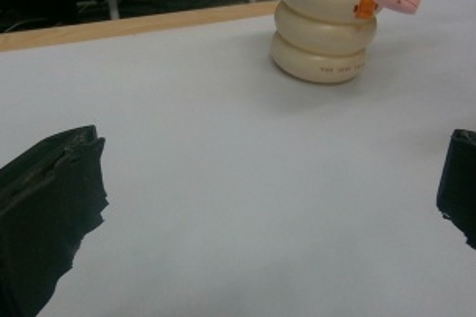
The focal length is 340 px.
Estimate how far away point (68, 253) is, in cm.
6.9
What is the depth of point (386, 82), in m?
0.363
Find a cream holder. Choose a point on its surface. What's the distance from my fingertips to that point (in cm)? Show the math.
Where the fingertips would meet: at (267, 150), depth ≈ 11.4 cm
Cream holder: at (327, 10), depth ≈ 30.0 cm
Forward = object depth - fingertip depth = 30.0 - 11.4 = 18.6 cm
Right of the fingertips ≈ 6.9 cm
Down from the fingertips ≈ -11.1 cm
Total distance = √(forward² + right² + down²) = √(18.6² + 6.9² + (-11.1)²) = 22.7 cm
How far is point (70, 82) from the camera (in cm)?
32.3
